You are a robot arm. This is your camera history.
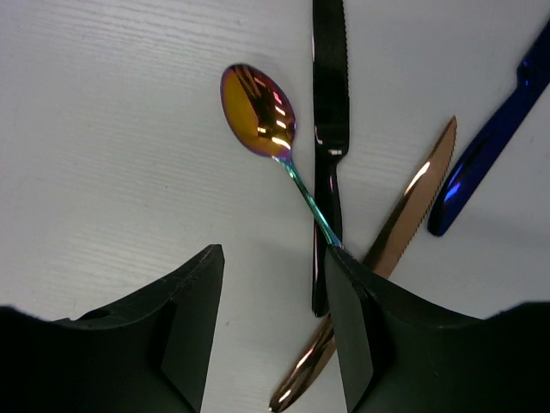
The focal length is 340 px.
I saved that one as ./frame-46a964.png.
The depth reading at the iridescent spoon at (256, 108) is seventeen centimetres.
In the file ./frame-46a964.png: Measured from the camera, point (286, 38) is eighteen centimetres away.
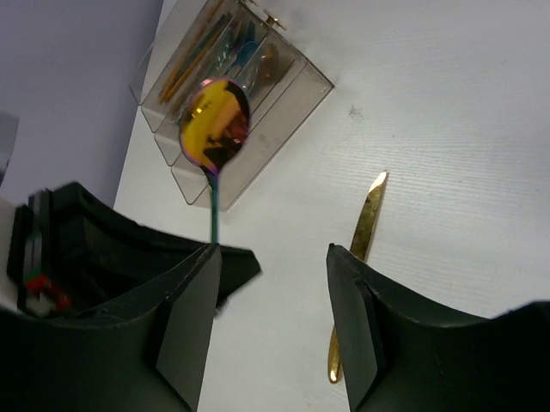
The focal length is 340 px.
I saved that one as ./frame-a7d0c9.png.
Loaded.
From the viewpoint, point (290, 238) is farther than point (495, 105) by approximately eleven centimetres.
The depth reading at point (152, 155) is sixty-two centimetres.
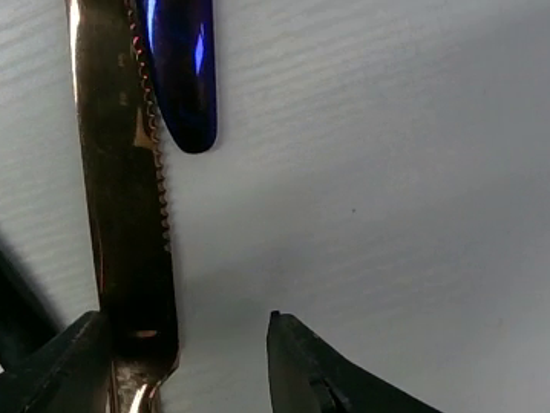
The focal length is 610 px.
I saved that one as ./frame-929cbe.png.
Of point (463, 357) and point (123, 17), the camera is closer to point (123, 17).
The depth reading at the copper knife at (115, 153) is fourteen centimetres.
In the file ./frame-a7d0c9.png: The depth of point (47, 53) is fifty-eight centimetres.
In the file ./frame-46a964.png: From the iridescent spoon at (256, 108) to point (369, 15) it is eight centimetres.
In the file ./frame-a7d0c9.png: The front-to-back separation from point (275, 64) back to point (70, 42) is sixteen centimetres.
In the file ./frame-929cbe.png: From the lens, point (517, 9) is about fifteen centimetres away.
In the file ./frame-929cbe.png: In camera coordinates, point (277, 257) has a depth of fifteen centimetres.
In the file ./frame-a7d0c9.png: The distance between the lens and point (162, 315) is eight centimetres.
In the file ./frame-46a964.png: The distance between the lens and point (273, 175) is twenty centimetres.
